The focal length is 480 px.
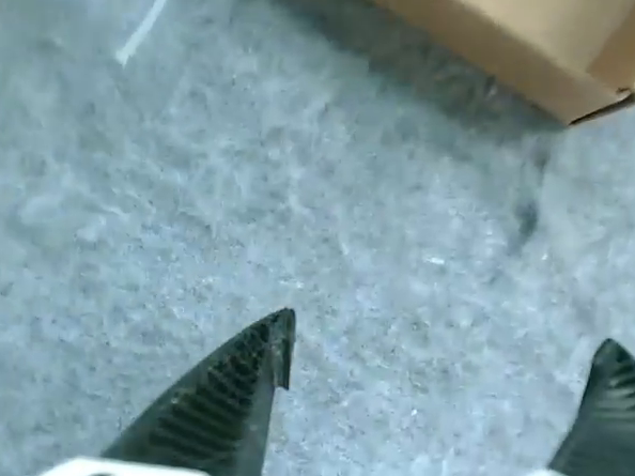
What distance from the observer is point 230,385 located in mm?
94

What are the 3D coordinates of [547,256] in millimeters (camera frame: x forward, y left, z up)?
(174, -85, -7)

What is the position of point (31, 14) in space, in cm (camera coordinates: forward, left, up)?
(18.4, 10.7, 8.3)

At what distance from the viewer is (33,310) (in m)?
0.183

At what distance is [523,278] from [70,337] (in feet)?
0.552

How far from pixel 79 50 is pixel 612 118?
199 mm

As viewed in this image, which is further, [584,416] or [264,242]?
[264,242]

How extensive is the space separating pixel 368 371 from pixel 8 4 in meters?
0.192

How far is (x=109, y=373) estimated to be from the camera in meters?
0.182

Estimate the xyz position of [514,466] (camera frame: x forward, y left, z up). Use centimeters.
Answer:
(17.4, -7.2, -8.4)

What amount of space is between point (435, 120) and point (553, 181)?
49 mm

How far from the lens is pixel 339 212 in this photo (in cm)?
17.8

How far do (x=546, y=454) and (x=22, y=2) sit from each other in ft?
0.841

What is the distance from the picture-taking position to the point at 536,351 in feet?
0.571

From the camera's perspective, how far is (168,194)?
0.181m

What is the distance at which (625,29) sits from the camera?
16.5 centimetres

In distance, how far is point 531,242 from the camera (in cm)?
17.5

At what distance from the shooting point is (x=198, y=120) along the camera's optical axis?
0.181 m

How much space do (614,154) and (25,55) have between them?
0.727 feet

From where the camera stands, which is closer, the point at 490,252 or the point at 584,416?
the point at 584,416
